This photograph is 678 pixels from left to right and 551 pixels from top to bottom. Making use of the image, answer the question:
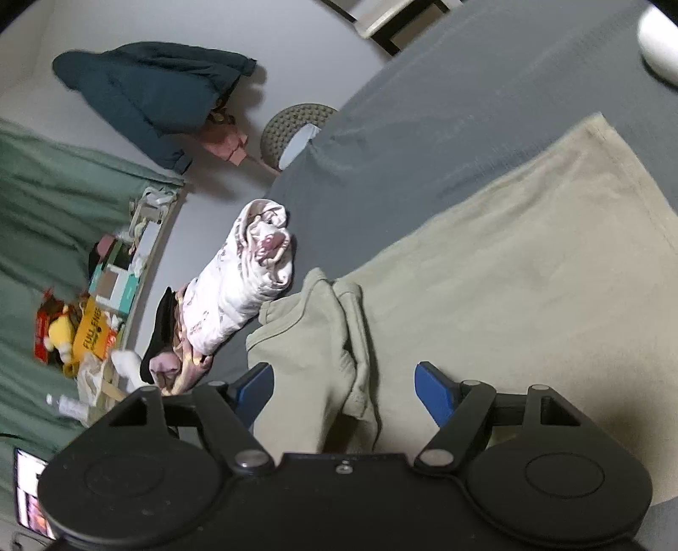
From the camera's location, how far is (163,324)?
19.02 inches

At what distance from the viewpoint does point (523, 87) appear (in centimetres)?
17.1

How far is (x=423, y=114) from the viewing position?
0.25 metres

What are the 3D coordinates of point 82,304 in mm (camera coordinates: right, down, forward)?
(-1143, 49, 1019)

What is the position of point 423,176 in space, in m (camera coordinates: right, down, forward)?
(0.061, -0.091, 0.229)

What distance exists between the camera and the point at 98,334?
1018 mm

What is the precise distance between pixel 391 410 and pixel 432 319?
6.0 centimetres

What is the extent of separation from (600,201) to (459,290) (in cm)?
9.5

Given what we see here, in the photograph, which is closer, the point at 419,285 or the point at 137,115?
the point at 419,285

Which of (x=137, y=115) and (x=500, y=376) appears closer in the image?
(x=500, y=376)

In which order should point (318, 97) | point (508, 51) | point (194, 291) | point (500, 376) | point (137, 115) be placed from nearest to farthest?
1. point (500, 376)
2. point (508, 51)
3. point (194, 291)
4. point (137, 115)
5. point (318, 97)

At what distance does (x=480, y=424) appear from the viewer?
2.72 inches

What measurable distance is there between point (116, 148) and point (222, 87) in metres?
0.57

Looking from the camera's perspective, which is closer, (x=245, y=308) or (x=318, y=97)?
(x=245, y=308)

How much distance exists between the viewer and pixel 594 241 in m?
0.12

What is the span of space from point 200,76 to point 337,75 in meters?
0.66

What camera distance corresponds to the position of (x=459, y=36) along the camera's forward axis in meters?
0.25

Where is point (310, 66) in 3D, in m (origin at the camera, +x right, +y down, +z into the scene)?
(-0.165, -1.088, 1.223)

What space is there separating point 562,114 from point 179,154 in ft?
4.09

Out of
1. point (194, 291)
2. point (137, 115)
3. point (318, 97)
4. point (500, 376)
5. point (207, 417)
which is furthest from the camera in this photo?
point (318, 97)

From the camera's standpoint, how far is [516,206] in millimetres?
152

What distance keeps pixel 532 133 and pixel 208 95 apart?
4.278ft

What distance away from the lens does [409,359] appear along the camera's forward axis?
0.598ft
